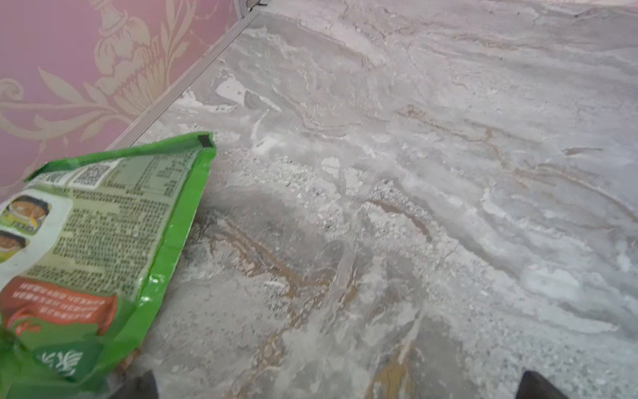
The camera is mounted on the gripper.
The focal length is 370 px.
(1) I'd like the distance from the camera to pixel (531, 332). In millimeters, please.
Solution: 148 millimeters
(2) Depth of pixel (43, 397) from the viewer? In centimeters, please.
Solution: 13.0 centimeters
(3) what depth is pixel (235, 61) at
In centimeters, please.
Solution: 30.6 centimeters
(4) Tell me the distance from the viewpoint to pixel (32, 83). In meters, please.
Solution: 0.257 meters
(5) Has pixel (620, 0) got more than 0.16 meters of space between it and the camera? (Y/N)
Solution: Y
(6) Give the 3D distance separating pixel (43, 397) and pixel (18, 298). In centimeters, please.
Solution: 4.4 centimeters
